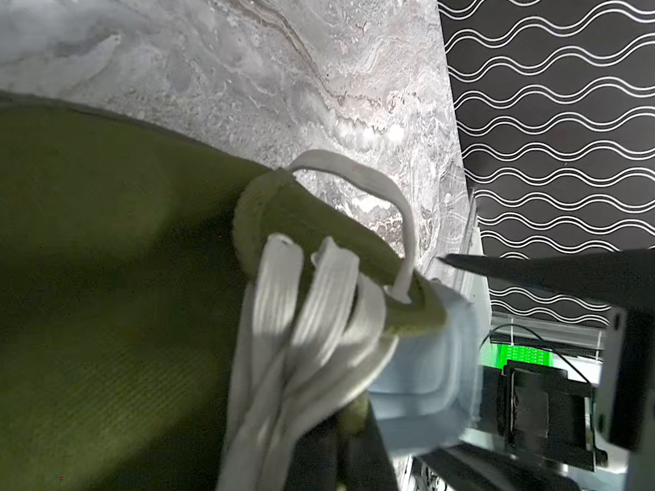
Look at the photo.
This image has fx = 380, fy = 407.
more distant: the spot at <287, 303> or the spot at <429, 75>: the spot at <429, 75>
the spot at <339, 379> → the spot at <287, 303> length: 1.8 centimetres
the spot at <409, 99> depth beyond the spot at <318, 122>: 12.5 centimetres
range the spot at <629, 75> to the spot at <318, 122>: 45.6 centimetres
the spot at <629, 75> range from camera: 43.1 centimetres
